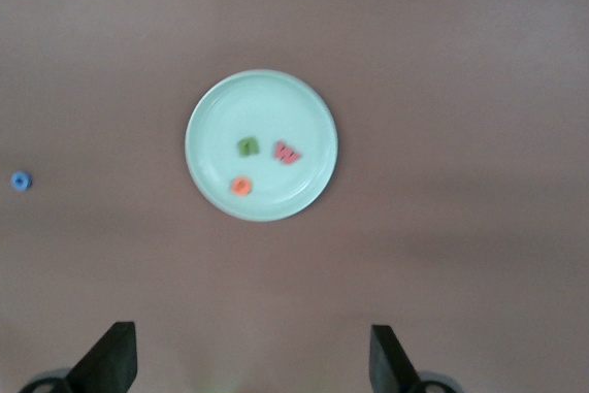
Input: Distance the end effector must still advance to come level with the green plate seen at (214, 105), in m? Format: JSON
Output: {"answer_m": 0.380}
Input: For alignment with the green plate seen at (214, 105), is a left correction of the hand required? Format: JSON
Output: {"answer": true}
